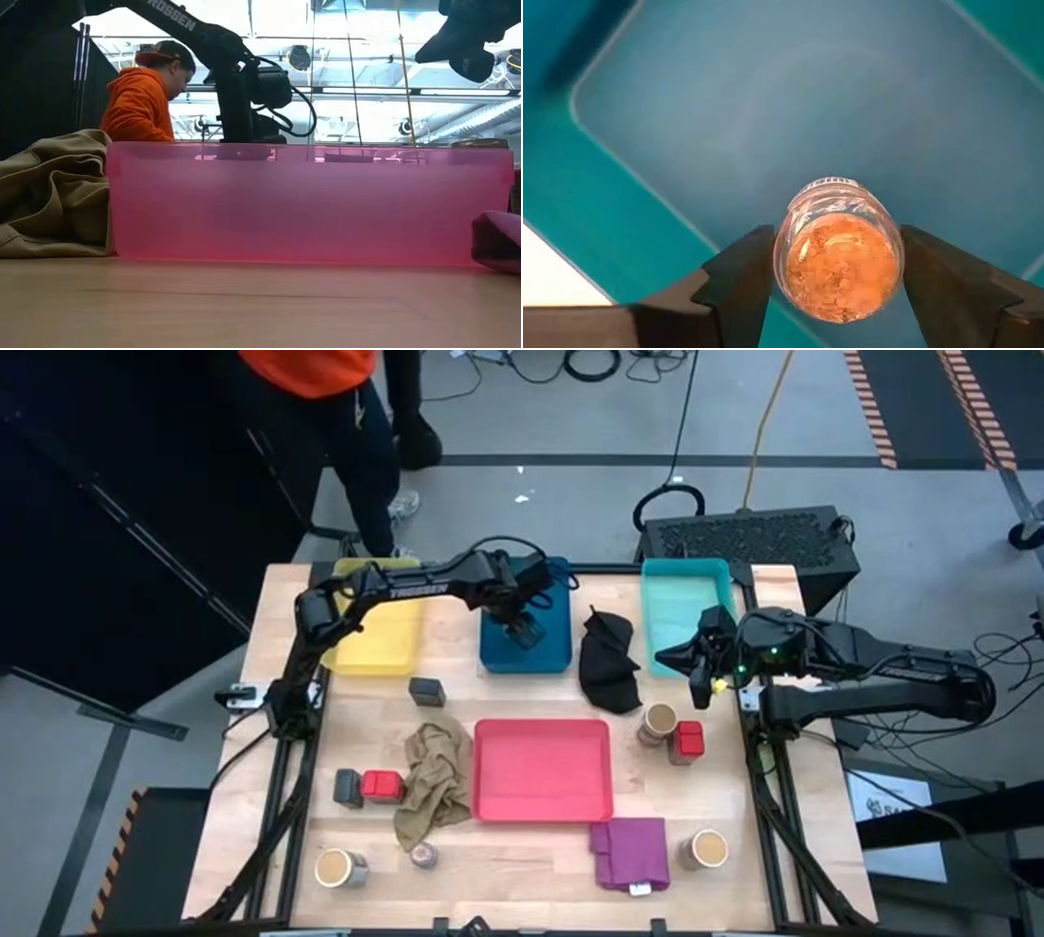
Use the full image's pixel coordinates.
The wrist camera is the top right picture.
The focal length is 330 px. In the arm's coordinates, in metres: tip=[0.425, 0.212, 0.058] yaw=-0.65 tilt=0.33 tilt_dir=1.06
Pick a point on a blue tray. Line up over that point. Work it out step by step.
Blue tray: at (729, 121)
Going straight down, the gripper lands at: (834, 244)
Offset right in the picture ≈ -0.050 m
Offset up in the picture ≈ 0.050 m
Picture right, in the arm's axes = (cos(yaw), sin(yaw)) = (cos(-0.65), sin(-0.65)) = (0.796, -0.605)
Picture up, in the arm's axes = (-sin(yaw), cos(yaw)) = (0.605, 0.796)
Move = offset right × picture right + offset up × picture up = -0.050 × (0.796, -0.605) + 0.050 × (0.605, 0.796) = (-0.010, 0.070) m
Target = tip + move = (0.425, 0.212) + (-0.010, 0.070) = (0.415, 0.282) m
Distance to move = √((-0.010)² + 0.070²) = 0.071 m
Lined up before the move (within 0.02 m)? 0.071 ≥ 0.02, so no
